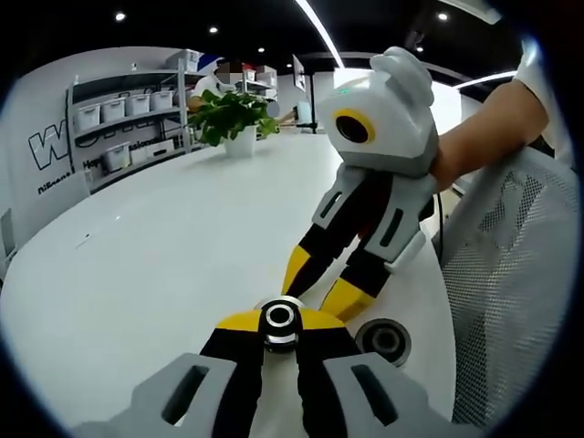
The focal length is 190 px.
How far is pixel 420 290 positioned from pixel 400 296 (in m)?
0.026

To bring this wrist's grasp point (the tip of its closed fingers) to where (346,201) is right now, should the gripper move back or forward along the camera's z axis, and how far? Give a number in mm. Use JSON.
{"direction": "forward", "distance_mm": 31}

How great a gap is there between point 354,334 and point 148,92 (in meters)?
3.123

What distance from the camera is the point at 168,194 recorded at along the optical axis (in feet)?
1.322

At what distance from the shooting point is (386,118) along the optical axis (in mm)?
85

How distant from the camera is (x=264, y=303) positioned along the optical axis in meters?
0.136

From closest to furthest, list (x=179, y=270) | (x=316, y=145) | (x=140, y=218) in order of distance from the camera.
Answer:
(x=179, y=270), (x=140, y=218), (x=316, y=145)

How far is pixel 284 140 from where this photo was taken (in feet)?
3.935

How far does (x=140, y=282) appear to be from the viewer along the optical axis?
16.3 cm

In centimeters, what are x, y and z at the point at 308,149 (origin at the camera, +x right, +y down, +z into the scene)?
(9.3, -35.7, 86.9)

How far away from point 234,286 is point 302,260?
0.238 feet

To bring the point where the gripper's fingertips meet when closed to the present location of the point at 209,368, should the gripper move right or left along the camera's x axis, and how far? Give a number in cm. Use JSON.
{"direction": "left", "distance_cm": 3.1}

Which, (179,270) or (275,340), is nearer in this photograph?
(275,340)

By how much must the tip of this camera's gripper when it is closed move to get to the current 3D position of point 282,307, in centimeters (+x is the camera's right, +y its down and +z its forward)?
(-0.9, 0.2, 1.4)

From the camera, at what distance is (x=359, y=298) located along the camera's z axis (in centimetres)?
10.6

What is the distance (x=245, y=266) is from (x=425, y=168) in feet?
0.601

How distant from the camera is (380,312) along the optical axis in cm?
13.8

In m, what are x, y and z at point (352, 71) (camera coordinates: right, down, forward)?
(1.778, -4.283, 3.952)

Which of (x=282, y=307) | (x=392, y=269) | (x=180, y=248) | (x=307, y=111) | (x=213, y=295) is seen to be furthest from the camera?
(x=307, y=111)

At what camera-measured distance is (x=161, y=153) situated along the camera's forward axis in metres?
1.819

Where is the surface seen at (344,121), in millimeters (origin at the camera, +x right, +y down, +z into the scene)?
(34, -63, 104)

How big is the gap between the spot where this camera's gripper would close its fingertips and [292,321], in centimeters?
0.9

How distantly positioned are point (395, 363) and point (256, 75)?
4651 mm

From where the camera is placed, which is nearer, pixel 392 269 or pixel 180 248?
pixel 392 269

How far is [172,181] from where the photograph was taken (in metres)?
0.515

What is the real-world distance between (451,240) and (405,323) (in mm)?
148
